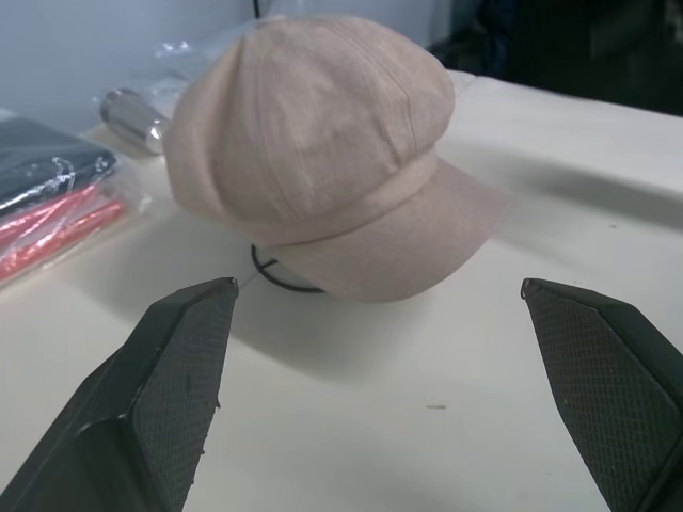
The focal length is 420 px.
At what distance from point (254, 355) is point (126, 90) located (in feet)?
1.56

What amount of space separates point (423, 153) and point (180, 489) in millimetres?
212

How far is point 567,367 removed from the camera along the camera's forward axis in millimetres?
85

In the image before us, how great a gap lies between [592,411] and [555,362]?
1.5cm

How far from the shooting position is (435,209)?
24.9 cm

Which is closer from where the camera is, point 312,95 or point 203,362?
point 203,362

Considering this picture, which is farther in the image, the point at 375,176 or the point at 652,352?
the point at 375,176

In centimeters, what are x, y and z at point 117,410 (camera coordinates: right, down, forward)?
(-3.0, 2.1, 5.6)

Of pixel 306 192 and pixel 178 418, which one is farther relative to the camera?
pixel 306 192

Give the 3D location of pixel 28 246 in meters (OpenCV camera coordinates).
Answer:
(-0.301, -0.011, 0.400)

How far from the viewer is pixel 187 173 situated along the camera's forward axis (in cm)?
24.0

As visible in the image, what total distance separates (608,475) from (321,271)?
183 mm

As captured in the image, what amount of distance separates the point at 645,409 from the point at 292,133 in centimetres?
18.7

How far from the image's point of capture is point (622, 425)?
0.222 feet

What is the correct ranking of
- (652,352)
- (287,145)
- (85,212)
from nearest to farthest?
(652,352), (287,145), (85,212)

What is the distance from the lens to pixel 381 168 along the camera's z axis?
0.733 ft

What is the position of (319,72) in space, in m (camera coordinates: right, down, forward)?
(-0.012, -0.098, 0.220)

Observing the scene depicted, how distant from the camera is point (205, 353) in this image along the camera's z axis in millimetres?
81

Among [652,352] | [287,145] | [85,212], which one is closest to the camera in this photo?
[652,352]

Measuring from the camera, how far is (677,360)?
63mm

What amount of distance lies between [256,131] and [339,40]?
0.223 ft

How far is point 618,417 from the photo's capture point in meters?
0.07

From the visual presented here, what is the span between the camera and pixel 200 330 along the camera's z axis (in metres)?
0.08
